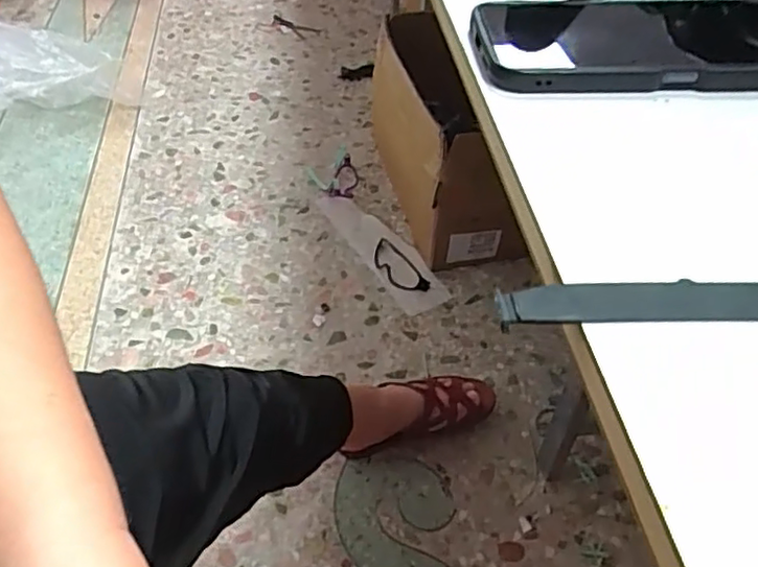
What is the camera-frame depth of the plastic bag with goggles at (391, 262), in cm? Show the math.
Edges: (321, 193), (421, 313)
True size parallel to the image plane ~ 30.9 cm
Size in the image = sqrt((421 - 321)**2 + (313 - 193)**2) = 156 px
Focal length ~ 670 px
Distance from the camera = focal length * true size / size in the image = 670 * 30.9 / 156 = 132.7 cm
